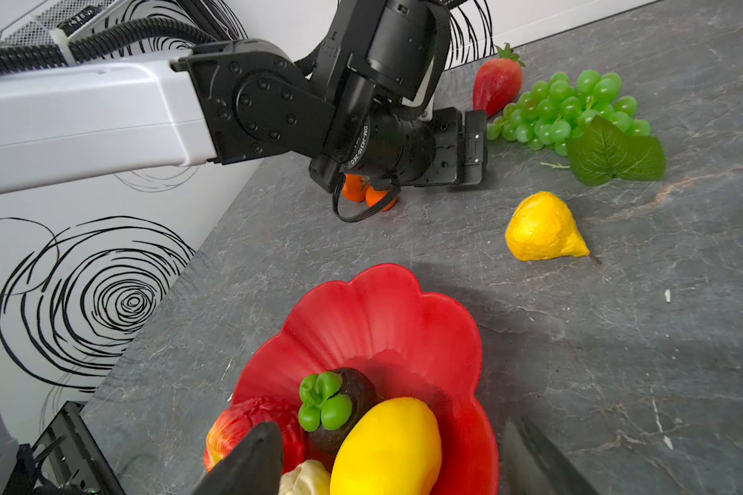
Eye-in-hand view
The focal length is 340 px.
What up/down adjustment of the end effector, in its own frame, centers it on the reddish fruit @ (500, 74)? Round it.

up by 8 centimeters

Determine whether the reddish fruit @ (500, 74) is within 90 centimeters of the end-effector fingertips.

yes

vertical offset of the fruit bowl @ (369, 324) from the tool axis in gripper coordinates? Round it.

down by 13 centimeters

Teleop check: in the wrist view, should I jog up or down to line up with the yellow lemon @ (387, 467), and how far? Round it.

down by 11 centimeters

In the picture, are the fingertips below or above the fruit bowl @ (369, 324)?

below

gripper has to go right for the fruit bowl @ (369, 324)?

no

